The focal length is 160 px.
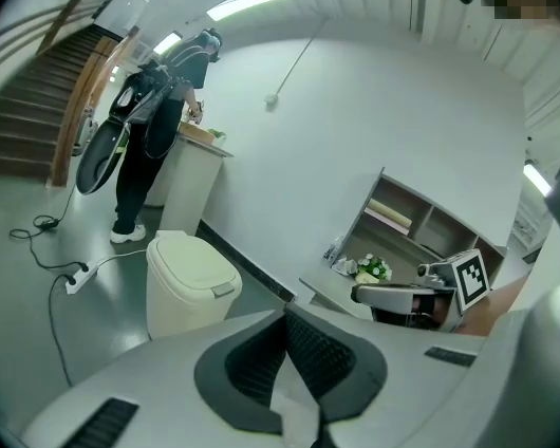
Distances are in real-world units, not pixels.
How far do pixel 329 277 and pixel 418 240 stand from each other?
0.60 metres

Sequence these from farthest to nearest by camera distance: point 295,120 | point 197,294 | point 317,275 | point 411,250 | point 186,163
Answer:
point 295,120
point 186,163
point 411,250
point 317,275
point 197,294

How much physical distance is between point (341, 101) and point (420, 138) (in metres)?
0.60

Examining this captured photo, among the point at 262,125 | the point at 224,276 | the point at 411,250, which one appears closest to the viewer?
the point at 224,276

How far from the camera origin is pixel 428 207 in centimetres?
64.4

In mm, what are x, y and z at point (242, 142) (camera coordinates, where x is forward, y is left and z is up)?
(1322, 340, 734)

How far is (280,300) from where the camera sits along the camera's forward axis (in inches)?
44.27

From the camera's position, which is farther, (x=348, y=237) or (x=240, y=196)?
(x=240, y=196)

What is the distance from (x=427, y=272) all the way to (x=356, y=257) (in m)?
0.77

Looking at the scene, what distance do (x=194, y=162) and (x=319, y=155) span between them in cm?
84.7

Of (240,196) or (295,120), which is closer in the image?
(295,120)

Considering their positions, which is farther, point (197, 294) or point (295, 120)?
point (295, 120)

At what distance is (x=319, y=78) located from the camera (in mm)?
1004

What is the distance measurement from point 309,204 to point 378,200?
17.40 inches

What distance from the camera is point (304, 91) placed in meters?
1.06

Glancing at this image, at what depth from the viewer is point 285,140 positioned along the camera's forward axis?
113.2cm

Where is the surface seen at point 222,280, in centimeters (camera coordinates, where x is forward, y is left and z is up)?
(40.3, 15.5, -15.2)

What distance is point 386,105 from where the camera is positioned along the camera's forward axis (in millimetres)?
805

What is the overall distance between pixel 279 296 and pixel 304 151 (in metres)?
1.08

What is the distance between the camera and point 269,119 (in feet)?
3.94

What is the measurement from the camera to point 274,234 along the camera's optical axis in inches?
46.25

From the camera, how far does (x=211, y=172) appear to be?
108.6cm

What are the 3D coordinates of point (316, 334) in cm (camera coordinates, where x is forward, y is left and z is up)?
(6.9, -1.8, -5.6)
